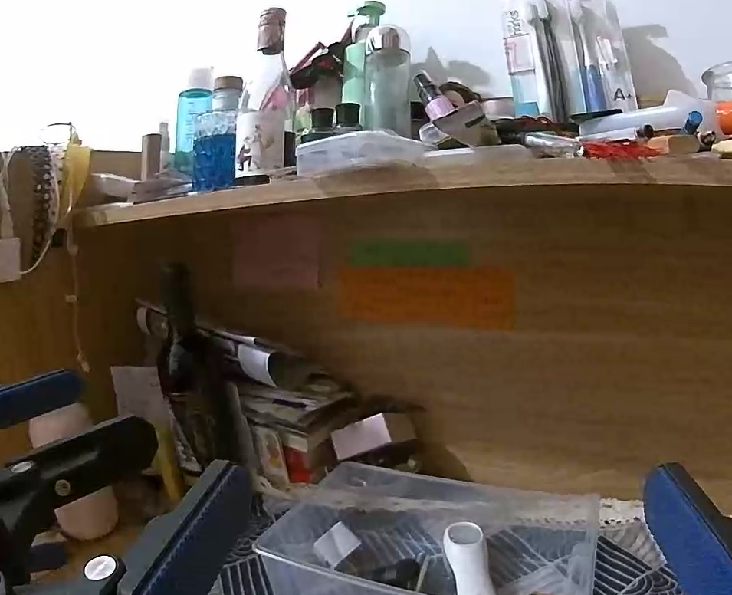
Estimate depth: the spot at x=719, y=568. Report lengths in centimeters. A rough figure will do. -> 6
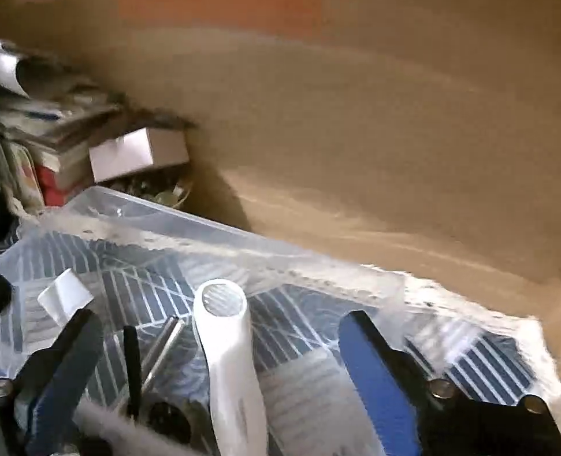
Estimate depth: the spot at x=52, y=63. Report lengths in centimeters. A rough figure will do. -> 28
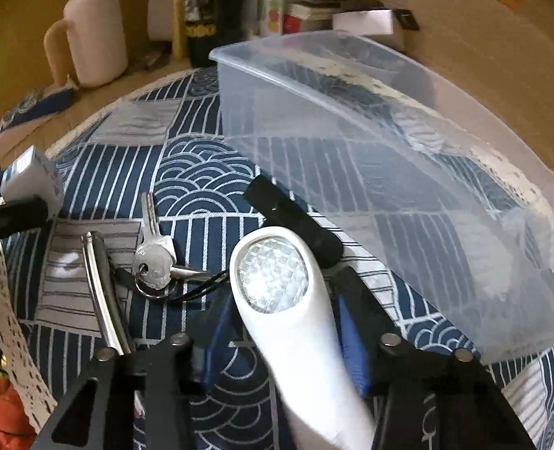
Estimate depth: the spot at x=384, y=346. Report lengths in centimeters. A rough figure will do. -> 7
